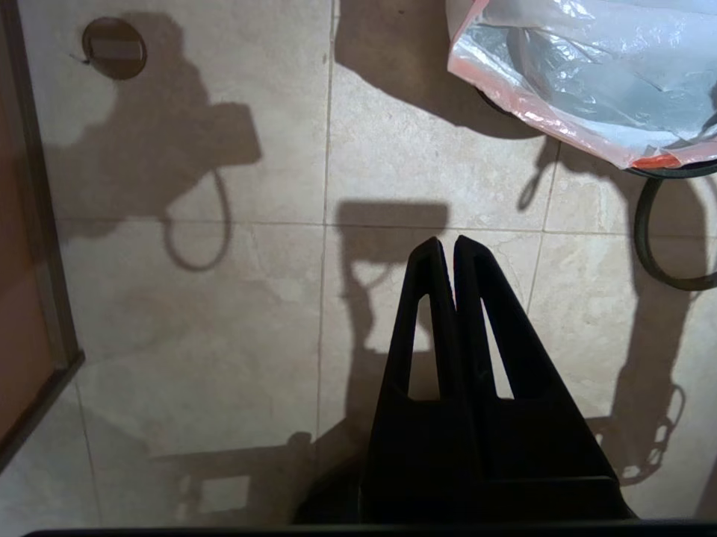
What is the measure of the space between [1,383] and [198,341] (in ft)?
0.677

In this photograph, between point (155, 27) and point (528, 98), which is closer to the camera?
point (528, 98)

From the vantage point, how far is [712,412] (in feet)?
2.733

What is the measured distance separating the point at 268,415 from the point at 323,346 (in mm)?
132

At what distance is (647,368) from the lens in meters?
0.775

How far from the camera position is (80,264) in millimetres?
606

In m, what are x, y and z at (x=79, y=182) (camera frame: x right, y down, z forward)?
(-0.310, -0.096, 0.574)

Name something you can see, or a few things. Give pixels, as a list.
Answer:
- bin [674, 172]

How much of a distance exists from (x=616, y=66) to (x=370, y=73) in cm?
32.4

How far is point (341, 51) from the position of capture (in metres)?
0.558

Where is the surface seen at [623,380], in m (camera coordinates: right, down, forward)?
(0.447, 0.189, 0.777)

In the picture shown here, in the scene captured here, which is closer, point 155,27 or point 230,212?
point 155,27

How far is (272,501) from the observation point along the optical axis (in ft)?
2.502

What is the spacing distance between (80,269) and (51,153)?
135 millimetres

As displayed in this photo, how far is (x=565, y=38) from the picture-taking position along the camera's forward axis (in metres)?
0.288

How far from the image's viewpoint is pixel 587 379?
0.765m

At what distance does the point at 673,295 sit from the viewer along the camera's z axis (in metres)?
0.731

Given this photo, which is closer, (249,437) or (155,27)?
(155,27)
